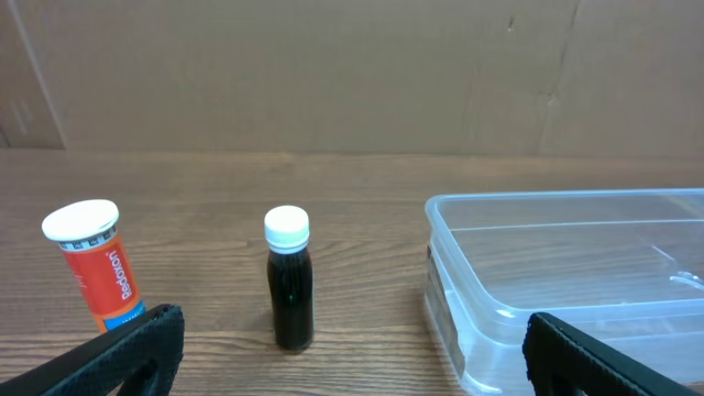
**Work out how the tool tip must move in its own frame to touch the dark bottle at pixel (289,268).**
The fingertips will meet the dark bottle at pixel (289,268) after a gripper-frame move of 42 mm left, 75 mm down and 123 mm forward.

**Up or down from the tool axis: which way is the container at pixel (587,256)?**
To aim directly at the container at pixel (587,256), the end effector must shift, in its own frame, down.

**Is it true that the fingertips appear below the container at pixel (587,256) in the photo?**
Yes.

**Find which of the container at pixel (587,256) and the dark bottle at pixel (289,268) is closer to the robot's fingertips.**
Of the container at pixel (587,256) and the dark bottle at pixel (289,268), the manipulator's fingertips sit nearer to the dark bottle.

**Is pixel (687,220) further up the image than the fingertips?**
Yes.

